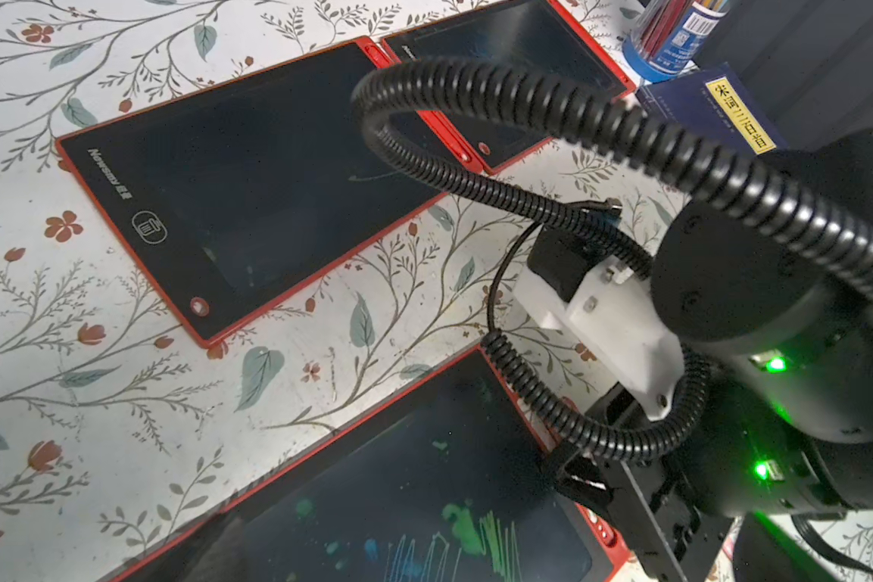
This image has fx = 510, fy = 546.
Prompt: To get the tool pointing straight at the tablet at [422, 566], which way do I go and by how much?
Response: You'd go 3.1 cm to the left and 15.7 cm down.

Prompt: The tablet at [422, 566] — how far ahead of the fingertips along the approach axis?
Response: The tablet at [422, 566] is 9.6 cm ahead.

